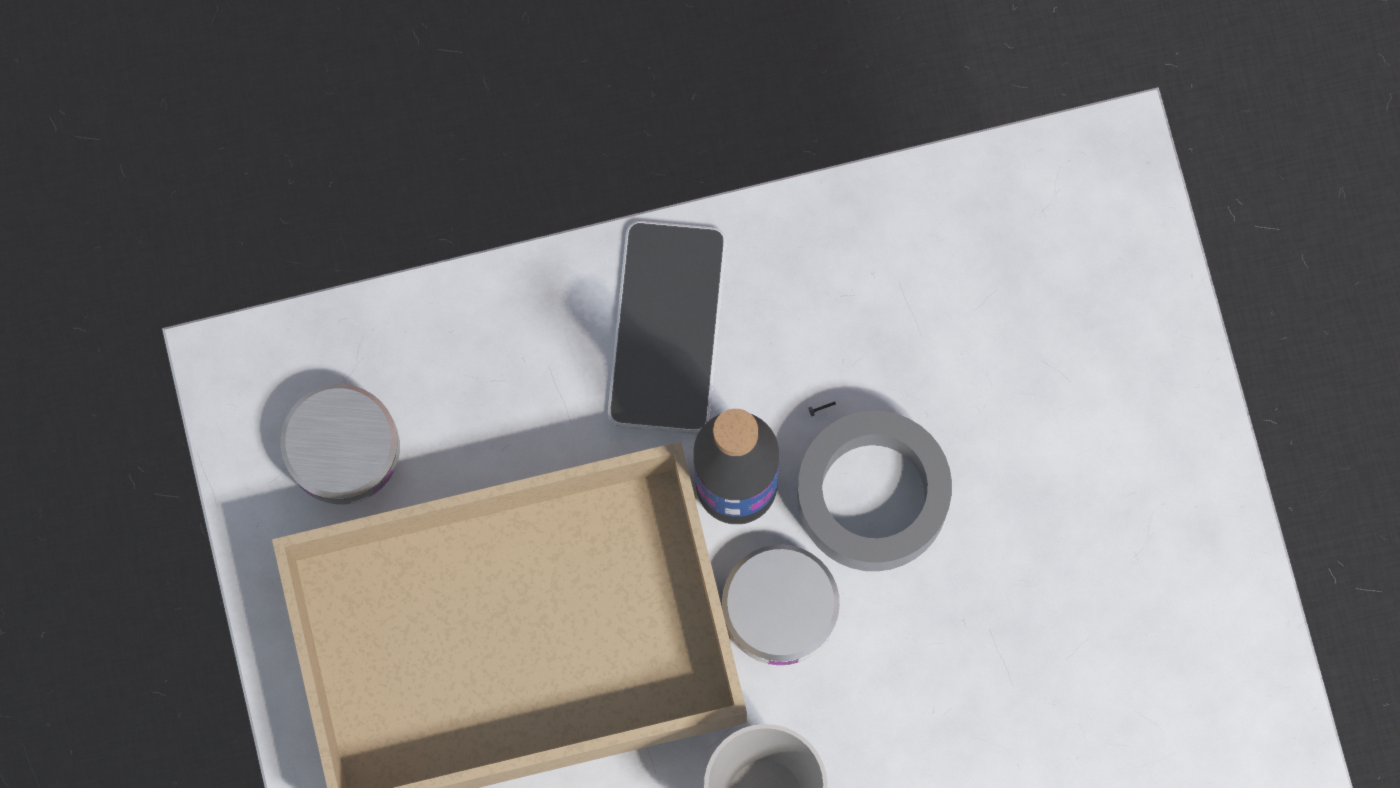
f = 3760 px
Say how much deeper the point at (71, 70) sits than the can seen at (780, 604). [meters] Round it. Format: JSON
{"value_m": 0.9}
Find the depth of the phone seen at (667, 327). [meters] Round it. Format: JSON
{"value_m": 2.8}
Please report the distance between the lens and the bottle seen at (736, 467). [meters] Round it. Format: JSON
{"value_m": 2.6}
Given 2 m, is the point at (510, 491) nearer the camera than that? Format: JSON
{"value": false}
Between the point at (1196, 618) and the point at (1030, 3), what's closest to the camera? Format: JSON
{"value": "point at (1196, 618)"}
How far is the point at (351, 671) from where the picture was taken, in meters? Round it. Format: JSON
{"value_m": 2.7}
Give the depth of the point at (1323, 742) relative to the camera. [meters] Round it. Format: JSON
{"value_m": 2.7}
